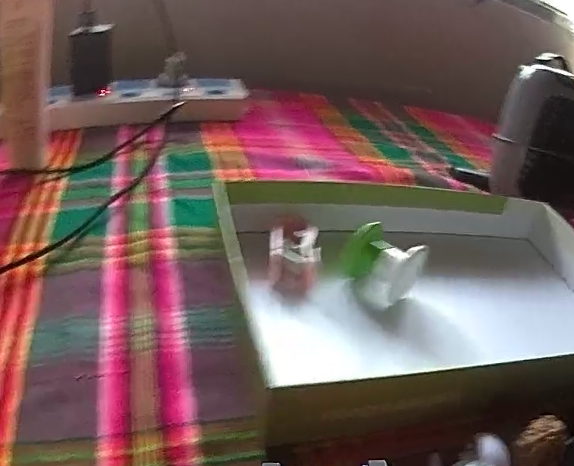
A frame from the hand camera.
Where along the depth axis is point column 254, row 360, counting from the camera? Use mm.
163 mm

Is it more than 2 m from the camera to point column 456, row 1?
no

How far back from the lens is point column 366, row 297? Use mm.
244 mm

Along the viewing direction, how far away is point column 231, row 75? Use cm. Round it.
62 cm

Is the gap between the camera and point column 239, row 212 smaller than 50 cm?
yes

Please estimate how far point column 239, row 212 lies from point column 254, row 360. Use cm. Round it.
12 cm

